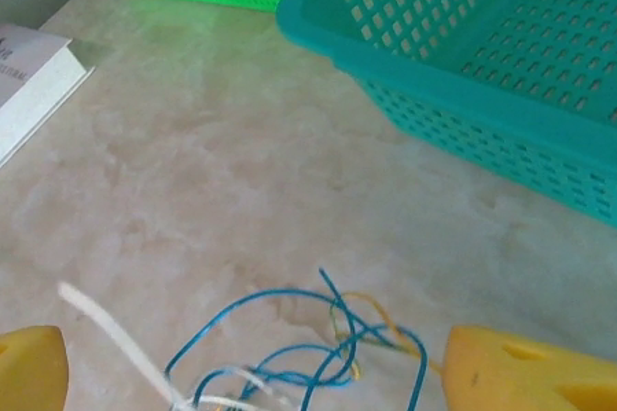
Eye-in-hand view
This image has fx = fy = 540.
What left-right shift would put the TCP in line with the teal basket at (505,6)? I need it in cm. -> Right 17.0 centimeters
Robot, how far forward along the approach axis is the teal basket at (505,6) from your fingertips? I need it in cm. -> 29.9 centimeters
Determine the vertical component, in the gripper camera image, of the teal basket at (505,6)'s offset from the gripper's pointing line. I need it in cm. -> Up 0.2 centimeters
